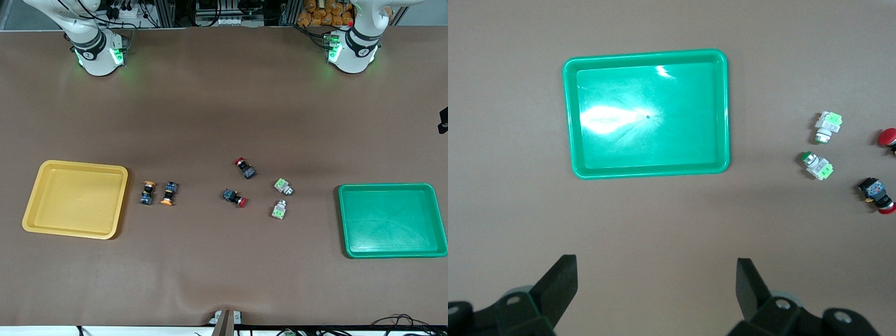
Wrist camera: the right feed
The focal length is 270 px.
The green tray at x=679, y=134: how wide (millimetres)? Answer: 339 millimetres
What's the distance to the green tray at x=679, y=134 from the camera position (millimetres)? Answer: 589 millimetres
